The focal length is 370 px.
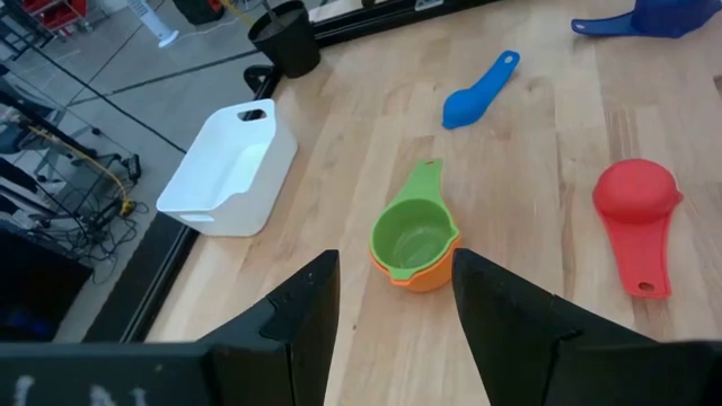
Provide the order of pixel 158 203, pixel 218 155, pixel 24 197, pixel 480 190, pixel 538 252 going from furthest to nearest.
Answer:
1. pixel 24 197
2. pixel 218 155
3. pixel 158 203
4. pixel 480 190
5. pixel 538 252

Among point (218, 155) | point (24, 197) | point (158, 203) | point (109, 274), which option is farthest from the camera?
point (24, 197)

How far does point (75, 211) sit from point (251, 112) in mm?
2685

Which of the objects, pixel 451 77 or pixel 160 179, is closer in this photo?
pixel 451 77

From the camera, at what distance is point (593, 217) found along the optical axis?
0.331 m

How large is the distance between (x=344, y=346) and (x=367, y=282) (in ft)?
0.226

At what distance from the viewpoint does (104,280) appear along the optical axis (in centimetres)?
211.9

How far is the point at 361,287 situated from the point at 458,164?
7.17 inches

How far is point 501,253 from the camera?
0.348m

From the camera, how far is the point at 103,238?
238.3 cm

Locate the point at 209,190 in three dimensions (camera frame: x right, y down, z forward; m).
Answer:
(-0.238, -0.025, 0.561)

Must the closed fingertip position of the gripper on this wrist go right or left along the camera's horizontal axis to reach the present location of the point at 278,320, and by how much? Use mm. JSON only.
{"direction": "left", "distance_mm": 25}

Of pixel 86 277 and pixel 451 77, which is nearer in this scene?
pixel 451 77

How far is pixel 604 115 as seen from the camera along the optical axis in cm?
38.8

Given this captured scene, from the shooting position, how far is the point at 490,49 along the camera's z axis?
52.7cm

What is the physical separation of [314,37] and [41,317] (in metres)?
2.433

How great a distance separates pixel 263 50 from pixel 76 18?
643.2cm

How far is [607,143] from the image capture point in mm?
368

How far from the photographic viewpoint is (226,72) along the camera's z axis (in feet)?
10.259

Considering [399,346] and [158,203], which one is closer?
[399,346]

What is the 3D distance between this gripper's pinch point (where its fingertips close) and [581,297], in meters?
0.260

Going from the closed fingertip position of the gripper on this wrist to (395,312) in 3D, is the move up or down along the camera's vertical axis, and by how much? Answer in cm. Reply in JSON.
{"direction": "down", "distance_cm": 8.5}

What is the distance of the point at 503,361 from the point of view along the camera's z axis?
0.245ft

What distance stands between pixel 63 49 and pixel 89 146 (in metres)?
3.379

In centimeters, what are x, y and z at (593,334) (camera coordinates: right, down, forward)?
(3.7, 2.1, 5.8)

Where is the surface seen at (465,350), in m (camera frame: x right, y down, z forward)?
(0.087, 0.123, 0.311)

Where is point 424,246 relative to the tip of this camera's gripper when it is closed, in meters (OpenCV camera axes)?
(0.050, 0.021, 0.254)
